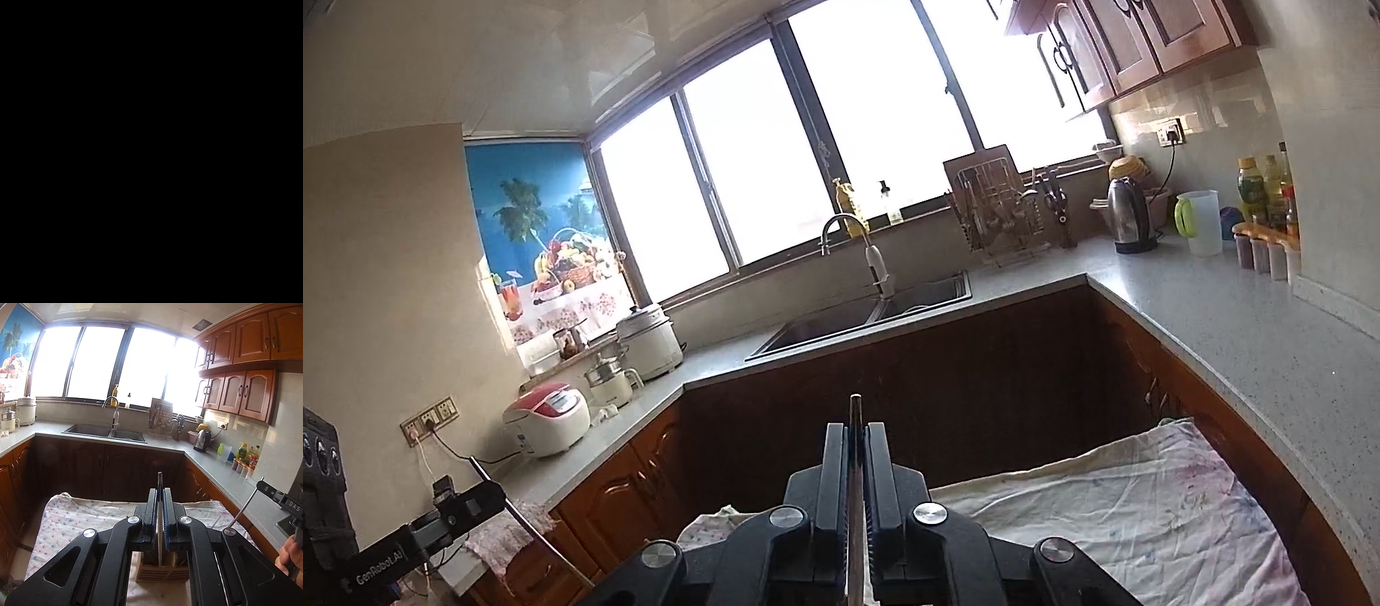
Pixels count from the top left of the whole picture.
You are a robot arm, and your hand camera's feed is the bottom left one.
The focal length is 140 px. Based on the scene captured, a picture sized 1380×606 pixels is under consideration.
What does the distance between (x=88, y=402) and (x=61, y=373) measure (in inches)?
25.84

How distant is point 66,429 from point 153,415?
92.6 centimetres

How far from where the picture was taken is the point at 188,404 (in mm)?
1915

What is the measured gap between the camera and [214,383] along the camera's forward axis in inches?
52.99

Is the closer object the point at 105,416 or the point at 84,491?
the point at 84,491

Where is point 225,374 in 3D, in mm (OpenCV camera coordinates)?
(732, -810, 1138)

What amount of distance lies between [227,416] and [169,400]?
2.614 feet

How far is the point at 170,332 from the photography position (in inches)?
57.15

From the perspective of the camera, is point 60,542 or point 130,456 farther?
point 130,456

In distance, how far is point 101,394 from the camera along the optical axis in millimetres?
1679

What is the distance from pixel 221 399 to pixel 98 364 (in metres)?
1.55

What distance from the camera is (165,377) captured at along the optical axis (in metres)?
1.73

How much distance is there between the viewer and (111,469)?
1.26m

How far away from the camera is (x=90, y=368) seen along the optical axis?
4.991 feet

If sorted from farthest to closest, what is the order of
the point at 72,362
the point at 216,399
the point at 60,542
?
the point at 72,362, the point at 216,399, the point at 60,542

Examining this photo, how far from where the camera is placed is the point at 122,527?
0.07 m

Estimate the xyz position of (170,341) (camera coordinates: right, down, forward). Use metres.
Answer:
(0.245, -1.589, 1.557)

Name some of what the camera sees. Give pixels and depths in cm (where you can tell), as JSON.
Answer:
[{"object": "thin pale stick", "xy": [160, 538]}, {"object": "dotted cloth", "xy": [71, 524], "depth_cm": 39.0}, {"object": "grey counter", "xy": [212, 461], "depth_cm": 119.1}, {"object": "sink", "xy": [105, 431], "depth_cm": 147.8}]
